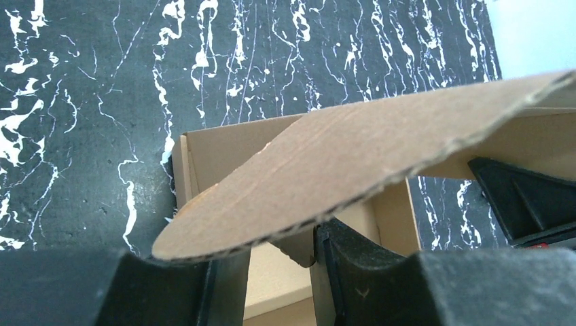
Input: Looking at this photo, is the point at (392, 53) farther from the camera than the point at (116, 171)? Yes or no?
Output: Yes
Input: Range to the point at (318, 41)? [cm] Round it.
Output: 41cm
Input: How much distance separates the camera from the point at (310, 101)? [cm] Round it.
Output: 39cm
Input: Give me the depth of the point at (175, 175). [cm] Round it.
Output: 27cm
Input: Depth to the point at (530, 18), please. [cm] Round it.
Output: 65cm
